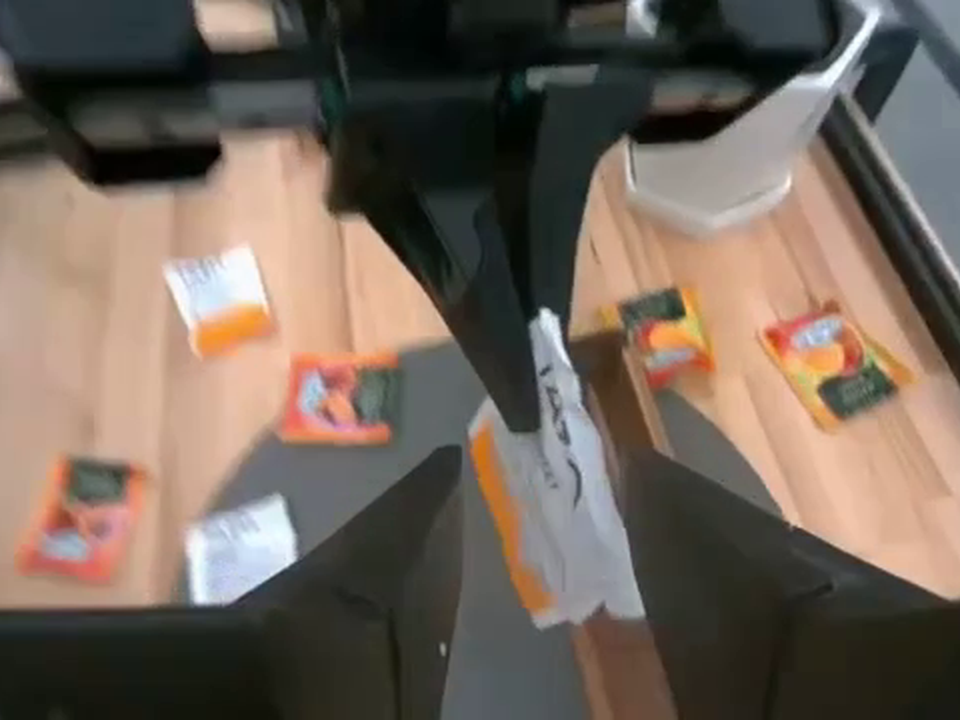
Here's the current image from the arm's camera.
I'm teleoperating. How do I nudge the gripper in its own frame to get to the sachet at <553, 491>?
Right by 0.4 centimeters, down by 2.3 centimeters, forward by 3.2 centimeters.
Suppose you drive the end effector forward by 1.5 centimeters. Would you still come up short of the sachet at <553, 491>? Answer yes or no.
Yes.
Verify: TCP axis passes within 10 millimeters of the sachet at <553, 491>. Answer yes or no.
No.
